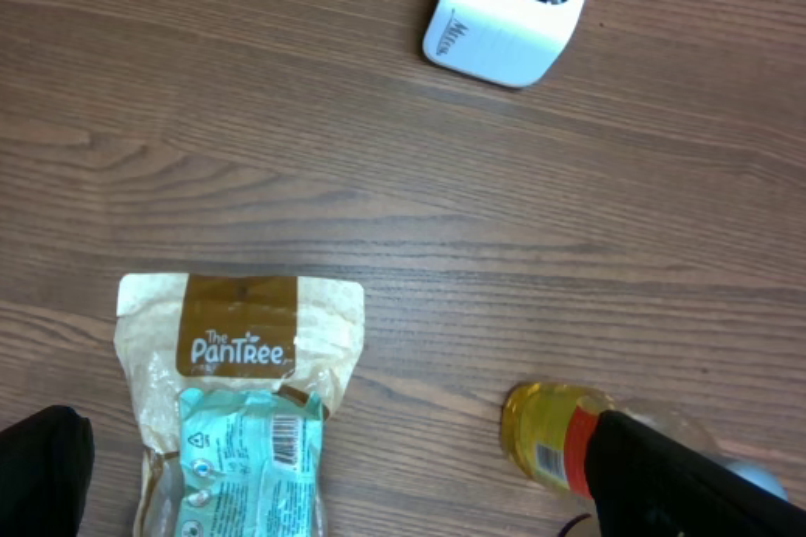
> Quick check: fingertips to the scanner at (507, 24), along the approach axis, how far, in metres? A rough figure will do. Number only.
0.29
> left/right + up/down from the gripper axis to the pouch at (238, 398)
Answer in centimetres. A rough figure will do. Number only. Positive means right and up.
[-5, -12]
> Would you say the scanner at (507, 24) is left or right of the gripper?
right
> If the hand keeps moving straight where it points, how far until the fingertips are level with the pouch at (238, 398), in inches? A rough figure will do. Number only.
6
